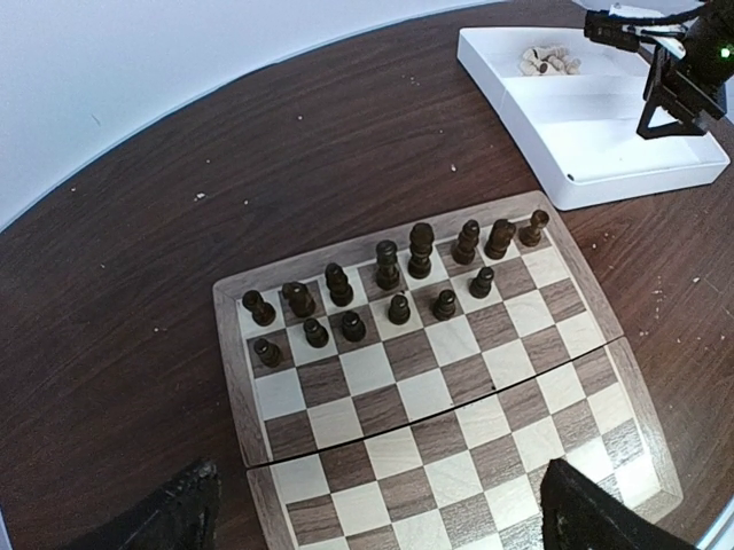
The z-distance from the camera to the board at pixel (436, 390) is 244 millimetres.
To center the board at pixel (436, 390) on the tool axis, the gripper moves 36 millimetres right and 75 millimetres down.
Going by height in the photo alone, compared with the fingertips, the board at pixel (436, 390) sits higher.
